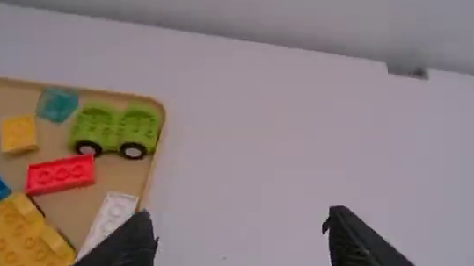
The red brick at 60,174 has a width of 1.4 in.
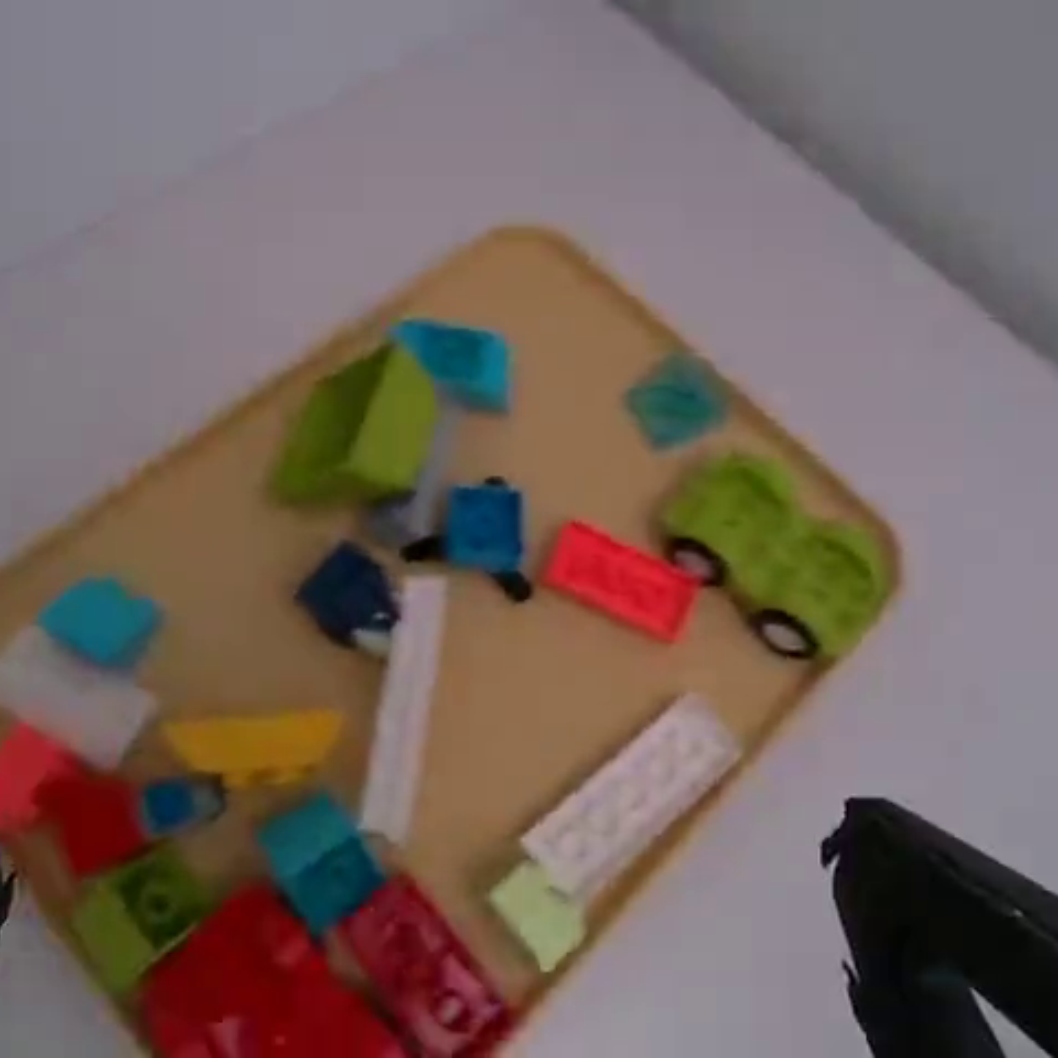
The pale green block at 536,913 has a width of 0.9 in.
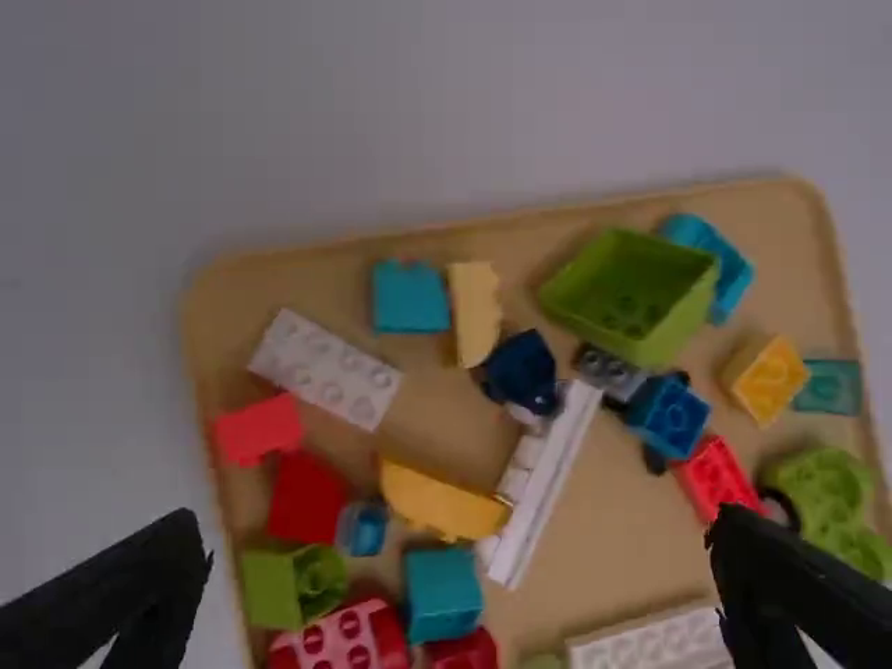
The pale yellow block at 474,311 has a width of 0.9 in.
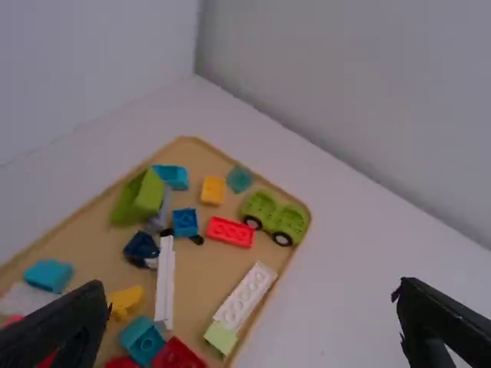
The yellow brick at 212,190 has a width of 1.4 in.
